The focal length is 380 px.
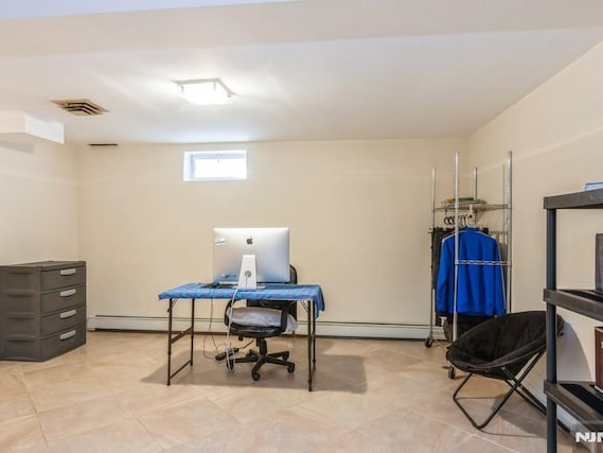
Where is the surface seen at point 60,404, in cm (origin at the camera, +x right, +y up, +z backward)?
(-179, -132, -279)

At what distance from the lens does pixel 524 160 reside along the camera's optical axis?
3.00 meters

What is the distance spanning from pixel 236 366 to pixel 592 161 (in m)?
3.20

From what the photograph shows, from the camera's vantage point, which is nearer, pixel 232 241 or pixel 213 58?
pixel 213 58

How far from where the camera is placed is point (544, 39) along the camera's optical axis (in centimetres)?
209

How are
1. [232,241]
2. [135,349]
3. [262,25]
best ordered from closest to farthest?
[262,25]
[232,241]
[135,349]

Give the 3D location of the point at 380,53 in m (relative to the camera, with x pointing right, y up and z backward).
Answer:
(0.48, 1.05, -2.27)

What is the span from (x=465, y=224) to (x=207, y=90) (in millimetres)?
3046

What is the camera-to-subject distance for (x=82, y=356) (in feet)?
12.7

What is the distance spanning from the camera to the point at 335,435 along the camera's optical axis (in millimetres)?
2387

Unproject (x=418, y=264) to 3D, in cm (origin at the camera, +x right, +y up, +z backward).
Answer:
(137, -45, -443)

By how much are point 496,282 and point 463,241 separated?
0.45m

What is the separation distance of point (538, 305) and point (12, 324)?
4790 millimetres

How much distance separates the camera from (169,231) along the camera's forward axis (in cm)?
478

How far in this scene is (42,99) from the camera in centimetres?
310

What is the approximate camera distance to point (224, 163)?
4.83 meters

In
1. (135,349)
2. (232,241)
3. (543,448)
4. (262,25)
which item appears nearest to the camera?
(262,25)

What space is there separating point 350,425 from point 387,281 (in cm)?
220

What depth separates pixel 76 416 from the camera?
8.58 ft

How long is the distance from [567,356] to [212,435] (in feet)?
7.65

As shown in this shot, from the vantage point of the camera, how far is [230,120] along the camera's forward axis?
3.73m

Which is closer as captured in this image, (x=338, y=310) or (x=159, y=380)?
(x=159, y=380)

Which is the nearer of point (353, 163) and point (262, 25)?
point (262, 25)
